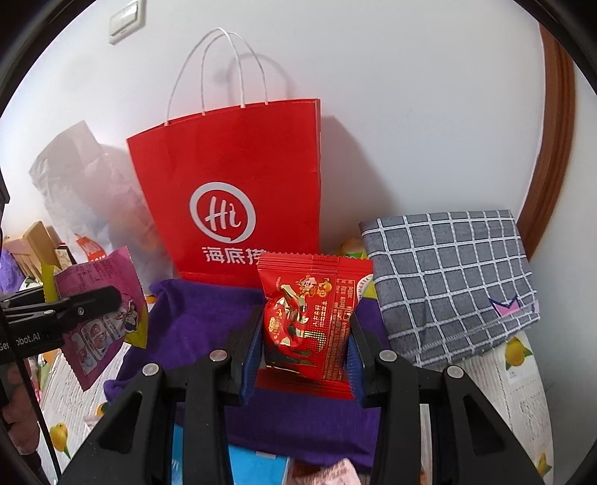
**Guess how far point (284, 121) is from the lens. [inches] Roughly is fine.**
Close to 7in.

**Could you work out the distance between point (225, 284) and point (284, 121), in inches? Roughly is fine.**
Straight line: 10in.

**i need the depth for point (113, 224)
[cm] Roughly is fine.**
Depth: 25cm.

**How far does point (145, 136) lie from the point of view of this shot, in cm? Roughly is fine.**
Its depth is about 19cm.

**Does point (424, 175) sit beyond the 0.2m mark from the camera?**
Yes

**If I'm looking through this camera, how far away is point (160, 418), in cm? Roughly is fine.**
5cm or so.

